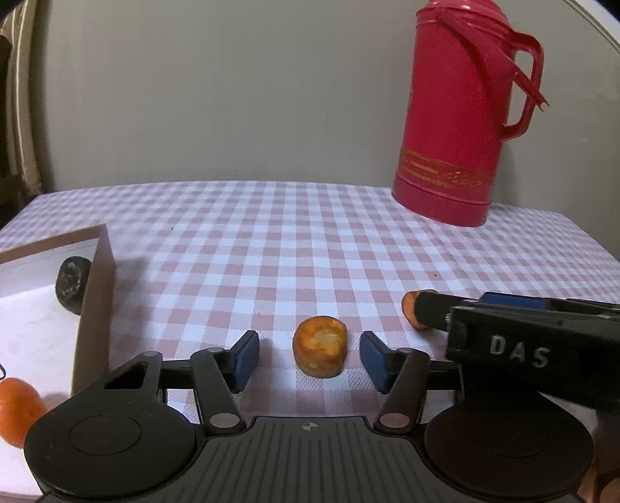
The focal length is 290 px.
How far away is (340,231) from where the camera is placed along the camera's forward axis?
0.966ft

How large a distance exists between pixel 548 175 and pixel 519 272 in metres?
0.376

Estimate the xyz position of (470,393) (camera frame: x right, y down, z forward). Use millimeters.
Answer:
(45, 36, 67)

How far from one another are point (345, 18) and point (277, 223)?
32.8 cm

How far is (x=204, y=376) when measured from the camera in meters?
0.082

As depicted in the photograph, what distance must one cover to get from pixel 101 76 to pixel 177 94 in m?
0.168

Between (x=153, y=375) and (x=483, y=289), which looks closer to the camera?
(x=153, y=375)

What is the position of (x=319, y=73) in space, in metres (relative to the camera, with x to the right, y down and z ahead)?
(0.013, -0.282, 0.355)

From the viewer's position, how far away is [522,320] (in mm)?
70

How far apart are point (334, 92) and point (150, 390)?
1.408 feet

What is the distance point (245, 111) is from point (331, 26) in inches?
7.33

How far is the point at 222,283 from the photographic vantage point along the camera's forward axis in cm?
21.3

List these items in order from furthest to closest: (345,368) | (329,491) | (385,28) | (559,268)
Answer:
(385,28) > (559,268) > (345,368) > (329,491)

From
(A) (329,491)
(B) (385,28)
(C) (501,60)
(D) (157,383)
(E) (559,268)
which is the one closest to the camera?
(A) (329,491)

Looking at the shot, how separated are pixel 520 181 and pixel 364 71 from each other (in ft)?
1.192

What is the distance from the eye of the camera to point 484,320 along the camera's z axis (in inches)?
3.17

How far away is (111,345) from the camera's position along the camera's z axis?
0.150 m

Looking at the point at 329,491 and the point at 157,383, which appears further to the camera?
the point at 157,383

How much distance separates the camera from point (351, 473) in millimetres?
45

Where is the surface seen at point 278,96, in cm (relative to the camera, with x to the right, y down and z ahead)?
(-4.8, -25.0, 37.4)

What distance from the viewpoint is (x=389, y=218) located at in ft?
1.091

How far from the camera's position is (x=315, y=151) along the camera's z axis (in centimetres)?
42.2

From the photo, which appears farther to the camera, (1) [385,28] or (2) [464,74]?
(1) [385,28]
